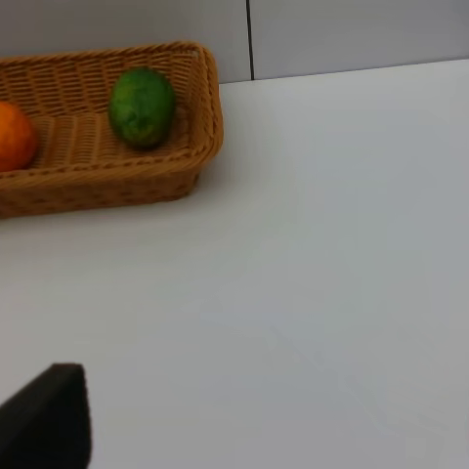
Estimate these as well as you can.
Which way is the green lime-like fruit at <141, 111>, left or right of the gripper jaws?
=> left
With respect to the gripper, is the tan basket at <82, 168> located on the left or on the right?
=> left
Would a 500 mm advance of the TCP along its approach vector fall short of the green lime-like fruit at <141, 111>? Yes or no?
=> no
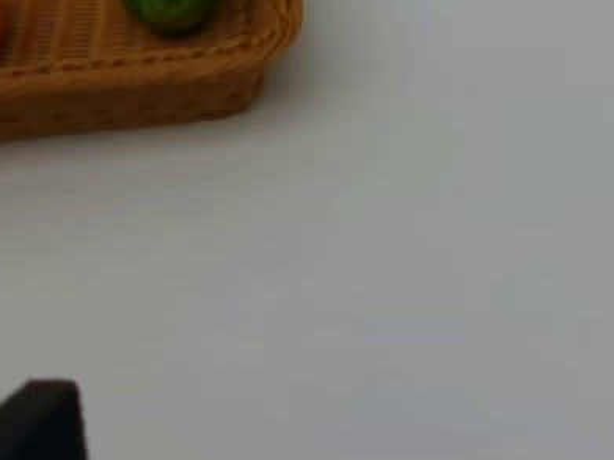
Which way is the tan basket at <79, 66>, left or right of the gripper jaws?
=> left
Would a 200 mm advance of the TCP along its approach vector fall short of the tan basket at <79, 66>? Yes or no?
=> yes
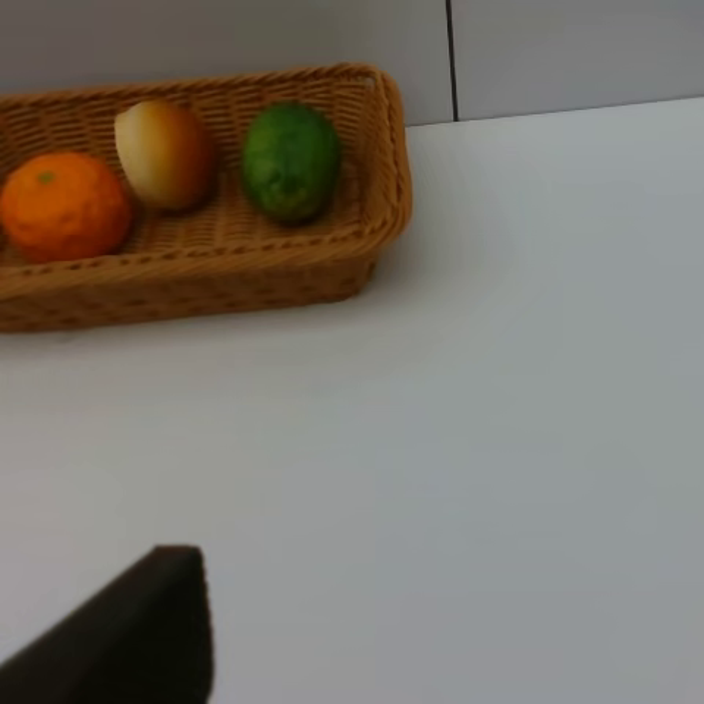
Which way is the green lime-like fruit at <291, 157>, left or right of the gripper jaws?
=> left
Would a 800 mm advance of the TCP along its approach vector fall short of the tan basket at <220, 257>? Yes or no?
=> no
